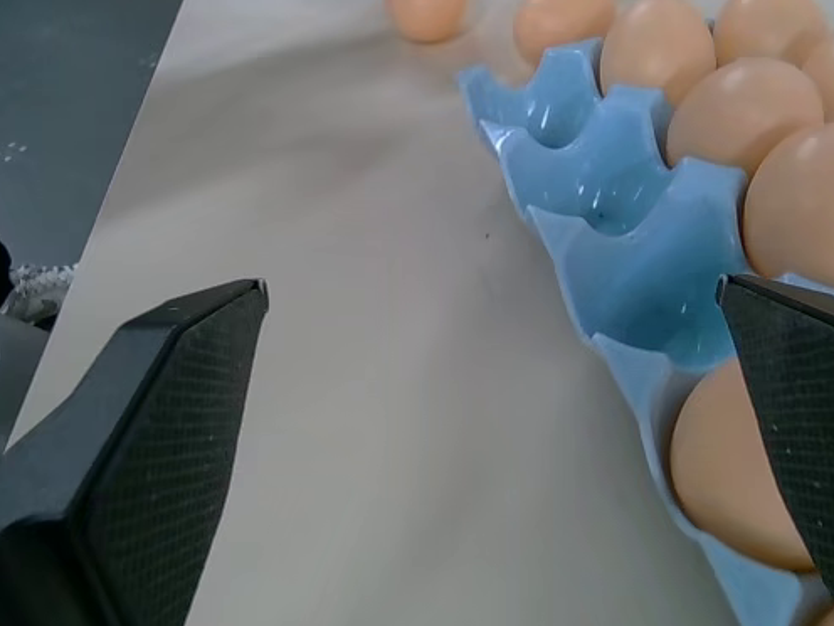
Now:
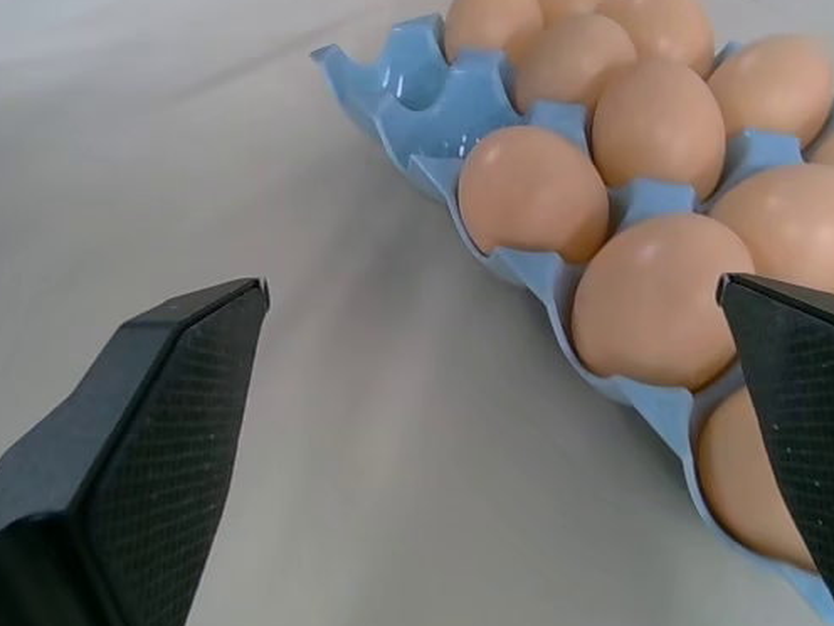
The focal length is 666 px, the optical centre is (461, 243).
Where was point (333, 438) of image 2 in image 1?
[386, 505]
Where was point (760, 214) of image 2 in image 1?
out of view
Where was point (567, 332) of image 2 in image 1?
[659, 454]
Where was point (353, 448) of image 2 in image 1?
[403, 523]
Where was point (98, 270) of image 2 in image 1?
[215, 272]
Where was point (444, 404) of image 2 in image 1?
[511, 495]
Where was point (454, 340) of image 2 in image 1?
[541, 420]
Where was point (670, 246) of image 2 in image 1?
hidden
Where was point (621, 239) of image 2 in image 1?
hidden
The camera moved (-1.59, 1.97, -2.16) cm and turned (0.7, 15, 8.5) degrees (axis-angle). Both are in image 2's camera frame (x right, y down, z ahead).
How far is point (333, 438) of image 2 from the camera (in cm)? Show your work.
Same point in image 1: (386, 505)
Lens distortion: small
Corrected for the turn = (386, 505) rotated by (-0.7, -15, -8.5) degrees = (244, 552)
Disparity in y = 552 - 438 = 114 px
Pixels from centre = 552 - 243 = 309 px
Depth = (focal length * move down - pixels from centre * move ahead) / disparity = (666 * 1.97 - 309 * (-2.16)) / 114 = (1312.02 - (-667.44)) / 114 = 1979.46 / 114 = 17.4 cm
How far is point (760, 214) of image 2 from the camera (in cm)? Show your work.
Same point in image 1: out of view, so can't triangulate
Estimated depth: about 17.5 cm
